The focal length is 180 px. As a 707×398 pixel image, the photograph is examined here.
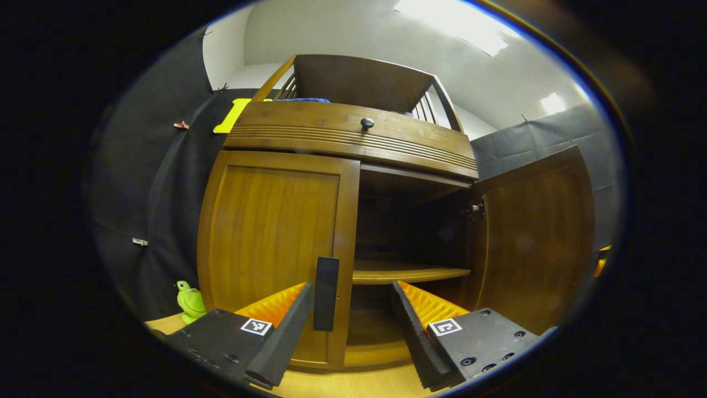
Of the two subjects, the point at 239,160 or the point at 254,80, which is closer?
the point at 239,160

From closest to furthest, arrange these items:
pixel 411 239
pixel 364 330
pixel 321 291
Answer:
1. pixel 321 291
2. pixel 364 330
3. pixel 411 239

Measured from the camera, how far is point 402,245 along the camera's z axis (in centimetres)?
65.8

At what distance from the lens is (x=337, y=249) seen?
27.4cm

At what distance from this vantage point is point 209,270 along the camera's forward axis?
0.717 ft

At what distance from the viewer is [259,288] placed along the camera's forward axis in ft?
0.773

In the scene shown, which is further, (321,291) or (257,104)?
(257,104)

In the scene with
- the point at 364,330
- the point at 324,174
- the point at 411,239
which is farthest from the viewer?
the point at 411,239

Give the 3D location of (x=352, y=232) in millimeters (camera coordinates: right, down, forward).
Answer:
(1, 58, 285)

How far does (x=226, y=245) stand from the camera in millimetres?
241

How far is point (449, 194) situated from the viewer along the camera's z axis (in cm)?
44.4

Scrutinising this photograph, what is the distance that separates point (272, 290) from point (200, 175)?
2.670 feet

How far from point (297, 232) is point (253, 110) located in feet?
1.098

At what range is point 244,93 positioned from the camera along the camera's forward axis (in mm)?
807

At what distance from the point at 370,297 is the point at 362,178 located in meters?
0.570

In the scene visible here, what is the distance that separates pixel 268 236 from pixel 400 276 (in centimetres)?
26.5

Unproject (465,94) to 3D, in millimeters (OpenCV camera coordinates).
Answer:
(1309, -1383, 1353)

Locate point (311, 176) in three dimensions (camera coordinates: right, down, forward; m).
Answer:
(-0.070, -0.049, 0.295)

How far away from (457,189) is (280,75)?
2.284 feet

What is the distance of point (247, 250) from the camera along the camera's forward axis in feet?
0.812

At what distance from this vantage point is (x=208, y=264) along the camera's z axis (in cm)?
22.1

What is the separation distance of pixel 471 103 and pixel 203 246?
2543 mm
